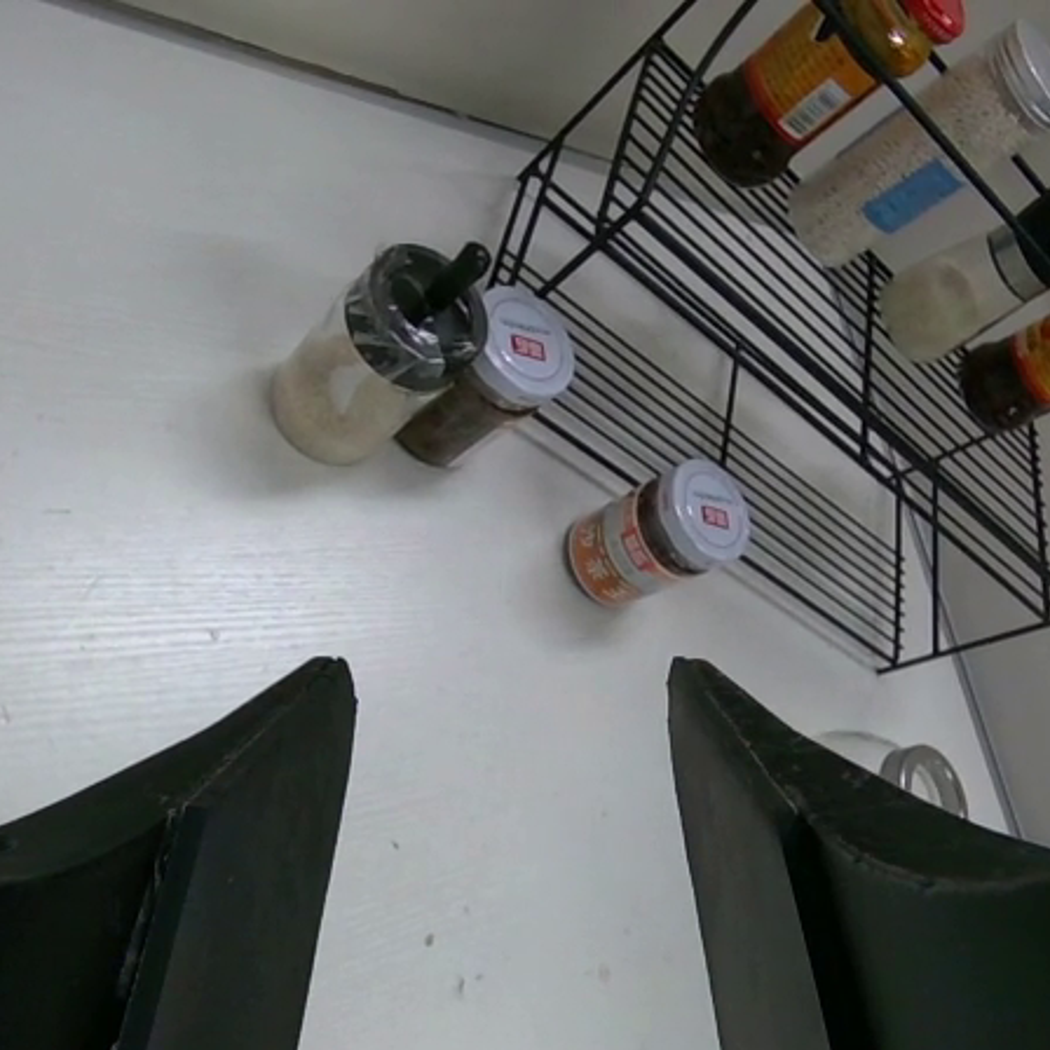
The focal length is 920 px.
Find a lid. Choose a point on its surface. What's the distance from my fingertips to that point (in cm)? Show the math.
Where the fingertips would meet: pixel (509, 675), depth ≈ 14.9 cm
Lid: pixel (704, 509), depth ≈ 49.9 cm
Ahead = object depth - fingertip depth = 49.9 - 14.9 = 35.0 cm
Right of the fingertips ≈ 9.2 cm
Down from the fingertips ≈ -5.2 cm
Total distance = √(ahead² + right² + down²) = √(35.0² + 9.2² + (-5.2)²) = 36.6 cm
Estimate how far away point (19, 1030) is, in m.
0.060
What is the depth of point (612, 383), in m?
0.631
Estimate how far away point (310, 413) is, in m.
0.444
